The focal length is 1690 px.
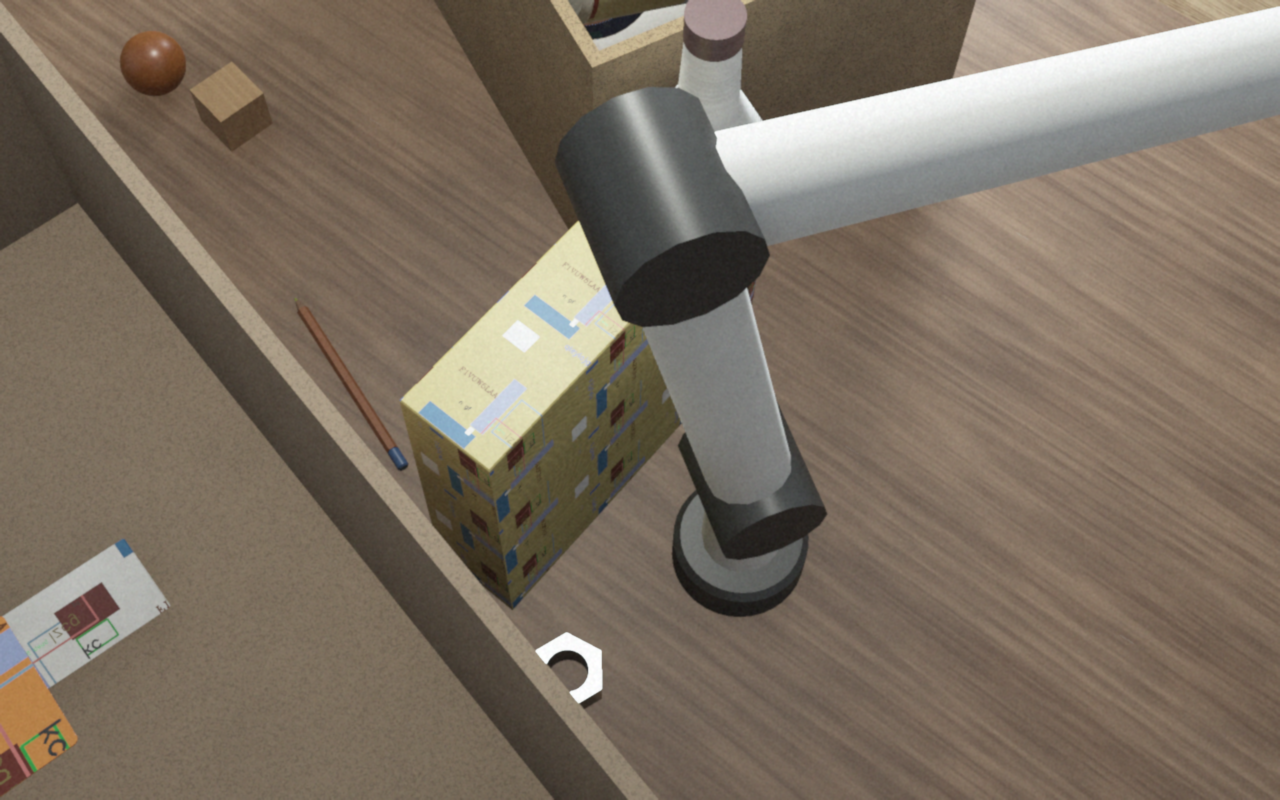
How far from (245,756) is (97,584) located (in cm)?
12.6

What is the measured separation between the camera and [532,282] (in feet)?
2.78

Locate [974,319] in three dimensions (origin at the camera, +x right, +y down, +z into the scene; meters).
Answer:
(0.213, -0.051, 1.076)

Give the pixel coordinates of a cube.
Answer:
(231,106)

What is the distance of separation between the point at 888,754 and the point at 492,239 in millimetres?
411

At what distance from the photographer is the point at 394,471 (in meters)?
1.02

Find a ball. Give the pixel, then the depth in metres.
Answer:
(153, 63), 1.107 metres

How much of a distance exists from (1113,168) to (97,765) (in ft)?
2.42

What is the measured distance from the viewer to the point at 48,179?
3.494 feet

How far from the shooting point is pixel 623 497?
3.343ft

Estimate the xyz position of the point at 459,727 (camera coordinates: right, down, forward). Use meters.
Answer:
(-0.102, 0.185, 0.953)

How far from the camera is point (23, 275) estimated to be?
1.08 m

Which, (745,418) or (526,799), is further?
(526,799)

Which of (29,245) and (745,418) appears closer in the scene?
(745,418)

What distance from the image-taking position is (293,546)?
1.00 meters

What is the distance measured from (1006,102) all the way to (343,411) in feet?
1.70

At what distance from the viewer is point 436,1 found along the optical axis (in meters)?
1.17

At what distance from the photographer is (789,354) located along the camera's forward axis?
1063 millimetres

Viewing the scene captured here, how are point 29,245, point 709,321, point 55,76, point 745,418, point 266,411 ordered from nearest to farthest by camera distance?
point 709,321 < point 745,418 < point 55,76 < point 266,411 < point 29,245
